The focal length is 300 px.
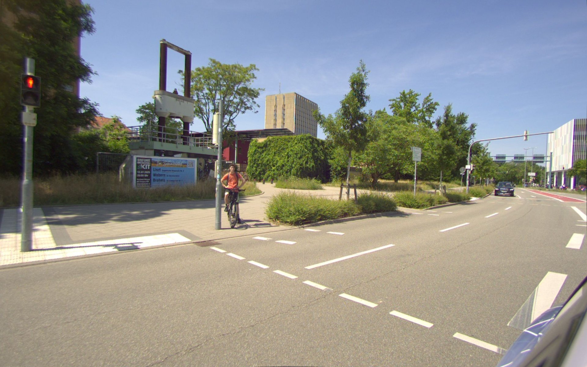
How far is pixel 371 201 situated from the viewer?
513 inches

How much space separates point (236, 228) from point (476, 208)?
15291mm

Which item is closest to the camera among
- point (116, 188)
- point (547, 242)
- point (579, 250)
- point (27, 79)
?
point (27, 79)

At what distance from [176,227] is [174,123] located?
4327 cm

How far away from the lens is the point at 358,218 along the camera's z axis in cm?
1156

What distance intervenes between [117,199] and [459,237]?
12.2 m

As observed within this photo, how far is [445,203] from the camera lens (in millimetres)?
19085

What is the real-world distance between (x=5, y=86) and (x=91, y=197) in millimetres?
5431

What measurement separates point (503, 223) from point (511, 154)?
6741 centimetres

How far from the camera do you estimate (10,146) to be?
16.6 metres

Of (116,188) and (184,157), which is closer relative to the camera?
(116,188)

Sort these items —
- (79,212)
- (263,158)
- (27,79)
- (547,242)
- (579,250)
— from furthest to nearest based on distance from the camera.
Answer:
(263,158), (79,212), (547,242), (579,250), (27,79)

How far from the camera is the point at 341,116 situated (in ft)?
40.2

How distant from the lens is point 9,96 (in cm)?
1076

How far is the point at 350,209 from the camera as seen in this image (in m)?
12.0

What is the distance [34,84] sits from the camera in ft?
17.8

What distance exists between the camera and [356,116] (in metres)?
12.5

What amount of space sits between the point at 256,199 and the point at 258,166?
79.2 ft

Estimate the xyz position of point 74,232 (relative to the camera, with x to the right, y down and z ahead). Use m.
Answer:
(-5.16, 1.21, 7.28)

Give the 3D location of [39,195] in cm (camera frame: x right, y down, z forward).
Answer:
(-904, 53, 1099)

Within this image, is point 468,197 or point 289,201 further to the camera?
point 468,197

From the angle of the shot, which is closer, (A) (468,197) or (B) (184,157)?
(B) (184,157)

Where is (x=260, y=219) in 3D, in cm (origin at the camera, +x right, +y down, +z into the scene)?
(-96, 128, 1021)
